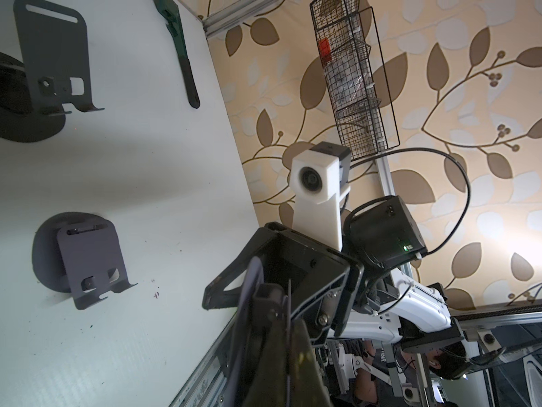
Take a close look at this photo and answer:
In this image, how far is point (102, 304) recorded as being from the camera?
0.285m

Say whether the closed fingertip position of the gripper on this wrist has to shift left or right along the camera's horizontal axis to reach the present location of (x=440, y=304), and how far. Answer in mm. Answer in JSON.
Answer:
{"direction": "right", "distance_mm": 294}

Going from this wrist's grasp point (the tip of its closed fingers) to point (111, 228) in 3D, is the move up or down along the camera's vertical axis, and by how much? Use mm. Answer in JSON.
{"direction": "up", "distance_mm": 22}

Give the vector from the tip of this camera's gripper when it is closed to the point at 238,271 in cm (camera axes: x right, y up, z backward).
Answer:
(-3.3, 0.0, -8.9)

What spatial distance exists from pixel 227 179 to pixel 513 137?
0.764m

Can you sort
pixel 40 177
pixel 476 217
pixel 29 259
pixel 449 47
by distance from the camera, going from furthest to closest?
1. pixel 476 217
2. pixel 449 47
3. pixel 40 177
4. pixel 29 259

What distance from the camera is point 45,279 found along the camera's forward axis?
24.3cm

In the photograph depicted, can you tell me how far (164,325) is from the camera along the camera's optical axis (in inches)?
13.79

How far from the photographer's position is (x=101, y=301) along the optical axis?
283mm

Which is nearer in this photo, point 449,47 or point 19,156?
point 19,156

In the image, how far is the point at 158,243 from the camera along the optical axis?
1.225 ft

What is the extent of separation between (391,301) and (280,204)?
20.29 inches

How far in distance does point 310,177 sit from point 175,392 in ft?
1.188

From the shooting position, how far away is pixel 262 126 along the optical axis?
2.514ft

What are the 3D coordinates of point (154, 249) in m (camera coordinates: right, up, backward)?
(-0.177, -0.065, -0.365)

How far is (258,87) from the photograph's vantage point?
74.8 cm

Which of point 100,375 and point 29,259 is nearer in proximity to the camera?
point 29,259

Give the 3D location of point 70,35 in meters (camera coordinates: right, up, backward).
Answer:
(-0.185, 0.146, -0.226)

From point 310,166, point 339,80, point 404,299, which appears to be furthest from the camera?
point 339,80

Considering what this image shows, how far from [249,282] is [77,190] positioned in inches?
11.17

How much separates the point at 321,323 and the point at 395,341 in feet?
1.141

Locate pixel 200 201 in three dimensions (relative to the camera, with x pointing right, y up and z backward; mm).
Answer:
(-146, 3, -490)

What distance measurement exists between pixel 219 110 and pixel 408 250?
1.952ft

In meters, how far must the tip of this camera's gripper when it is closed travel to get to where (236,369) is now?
0.026

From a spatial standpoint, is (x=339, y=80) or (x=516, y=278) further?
(x=516, y=278)

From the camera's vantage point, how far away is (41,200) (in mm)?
254

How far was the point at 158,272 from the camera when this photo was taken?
1.182 feet
